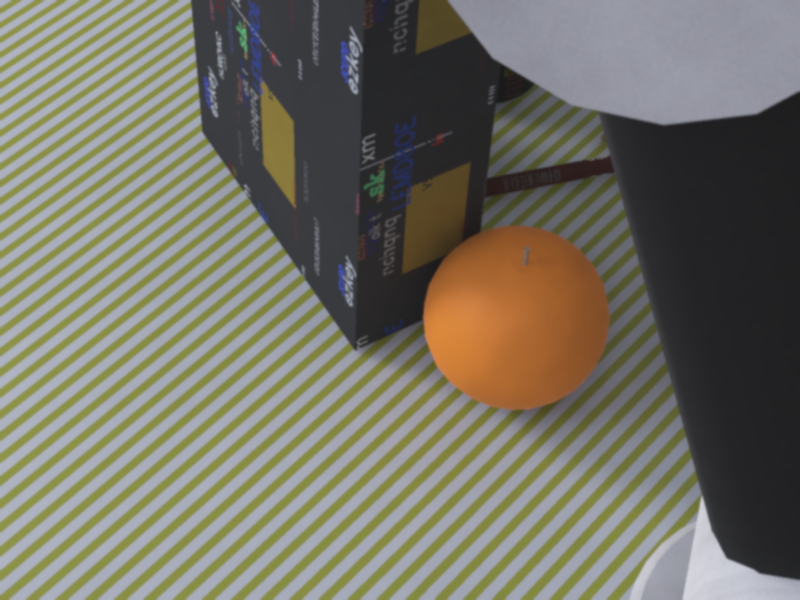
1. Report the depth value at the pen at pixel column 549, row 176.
794 mm
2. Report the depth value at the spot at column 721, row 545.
535 mm
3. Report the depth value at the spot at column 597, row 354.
686 mm
